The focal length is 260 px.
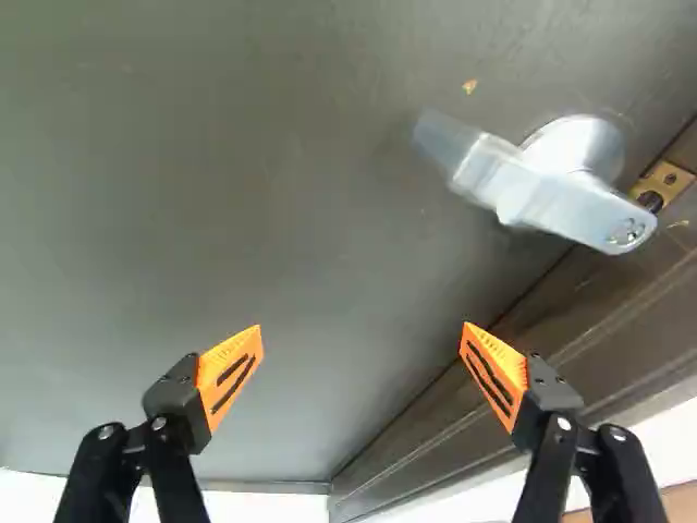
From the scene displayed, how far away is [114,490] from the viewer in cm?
9.1

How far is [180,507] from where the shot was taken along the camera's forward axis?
0.254 ft

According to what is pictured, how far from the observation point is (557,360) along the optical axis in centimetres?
22.0

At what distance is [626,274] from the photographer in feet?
0.60

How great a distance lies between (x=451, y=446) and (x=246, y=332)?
306mm

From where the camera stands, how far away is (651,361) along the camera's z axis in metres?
0.16

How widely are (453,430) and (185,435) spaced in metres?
0.32

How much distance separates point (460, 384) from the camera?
32.8 cm

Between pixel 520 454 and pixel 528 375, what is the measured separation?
18.8 centimetres

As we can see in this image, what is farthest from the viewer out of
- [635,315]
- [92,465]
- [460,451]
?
[460,451]

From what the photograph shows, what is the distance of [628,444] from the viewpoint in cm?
9.4

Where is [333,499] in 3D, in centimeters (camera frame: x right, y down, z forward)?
(-6.9, 63.6, 72.0)

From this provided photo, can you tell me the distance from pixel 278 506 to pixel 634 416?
35.21 inches

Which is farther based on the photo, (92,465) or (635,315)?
(635,315)

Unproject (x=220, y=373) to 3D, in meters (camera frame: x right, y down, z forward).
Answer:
(-0.070, 0.051, 0.132)

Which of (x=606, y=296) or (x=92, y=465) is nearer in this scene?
(x=92, y=465)

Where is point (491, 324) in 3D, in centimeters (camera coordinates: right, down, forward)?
(14.7, 5.7, 28.7)

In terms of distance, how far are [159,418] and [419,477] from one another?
0.41 meters

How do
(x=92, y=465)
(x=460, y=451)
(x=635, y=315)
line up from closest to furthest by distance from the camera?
(x=92, y=465) < (x=635, y=315) < (x=460, y=451)

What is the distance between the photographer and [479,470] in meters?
0.28

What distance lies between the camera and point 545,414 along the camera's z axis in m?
0.11

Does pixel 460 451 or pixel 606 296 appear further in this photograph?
pixel 460 451

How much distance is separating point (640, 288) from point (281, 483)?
0.92 m
